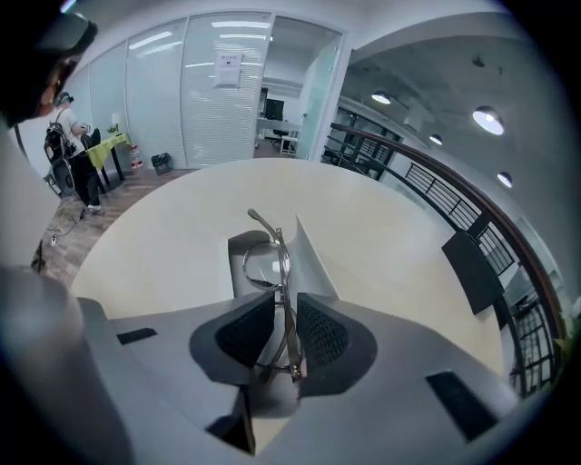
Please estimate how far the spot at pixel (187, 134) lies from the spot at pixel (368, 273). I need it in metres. 2.560
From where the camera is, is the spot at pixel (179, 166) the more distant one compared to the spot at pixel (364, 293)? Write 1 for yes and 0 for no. 1
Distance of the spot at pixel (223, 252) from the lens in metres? 0.161
